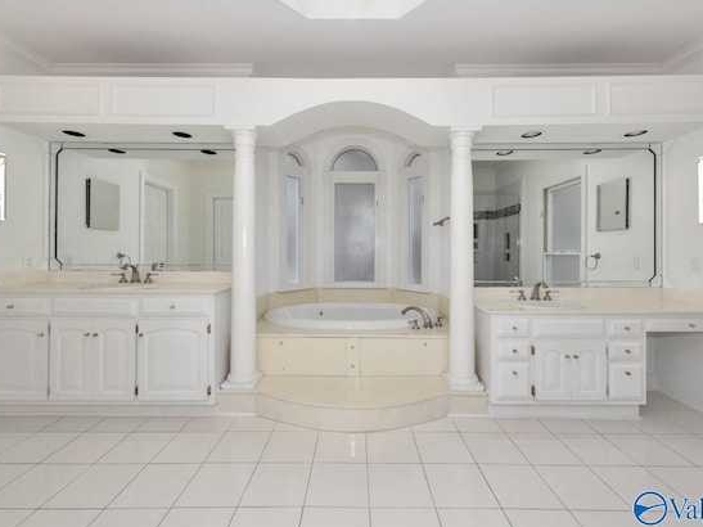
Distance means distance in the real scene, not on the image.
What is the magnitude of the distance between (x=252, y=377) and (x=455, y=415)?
1.46 meters

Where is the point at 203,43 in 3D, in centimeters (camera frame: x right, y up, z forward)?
(-104, 156, 288)

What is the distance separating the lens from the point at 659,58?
302 centimetres

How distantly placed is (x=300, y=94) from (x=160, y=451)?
238cm

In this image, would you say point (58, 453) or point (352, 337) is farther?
point (352, 337)

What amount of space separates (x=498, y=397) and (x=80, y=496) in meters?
2.43

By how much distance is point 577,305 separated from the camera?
9.67 feet

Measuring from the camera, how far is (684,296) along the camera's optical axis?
3061 mm

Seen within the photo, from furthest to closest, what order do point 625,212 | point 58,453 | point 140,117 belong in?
point 625,212
point 140,117
point 58,453

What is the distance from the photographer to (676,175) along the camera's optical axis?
311 cm

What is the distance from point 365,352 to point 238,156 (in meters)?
1.72

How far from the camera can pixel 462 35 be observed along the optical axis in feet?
9.06

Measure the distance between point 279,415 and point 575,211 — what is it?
2.82 meters

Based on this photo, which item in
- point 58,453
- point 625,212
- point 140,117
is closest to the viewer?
point 58,453

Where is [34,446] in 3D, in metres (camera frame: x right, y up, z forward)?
(-1.88, -1.08, 2.41)

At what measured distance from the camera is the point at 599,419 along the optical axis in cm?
277

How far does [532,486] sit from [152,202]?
3392 millimetres

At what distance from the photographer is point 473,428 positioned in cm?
264

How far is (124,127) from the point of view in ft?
9.33

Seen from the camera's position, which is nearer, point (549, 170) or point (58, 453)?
point (58, 453)

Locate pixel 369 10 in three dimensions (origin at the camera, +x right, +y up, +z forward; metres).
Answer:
(0.12, 1.62, 2.60)

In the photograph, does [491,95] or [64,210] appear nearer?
[491,95]

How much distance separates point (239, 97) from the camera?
2.76m
